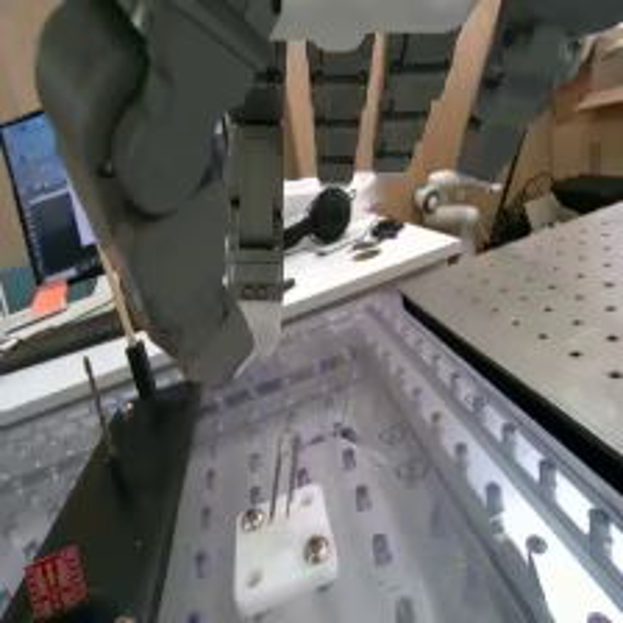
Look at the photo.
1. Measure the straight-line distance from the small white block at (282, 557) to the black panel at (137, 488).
roughly 10.5cm
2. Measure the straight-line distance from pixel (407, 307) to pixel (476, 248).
roughly 265.2cm
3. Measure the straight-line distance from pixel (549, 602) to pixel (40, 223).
roughly 114.0cm
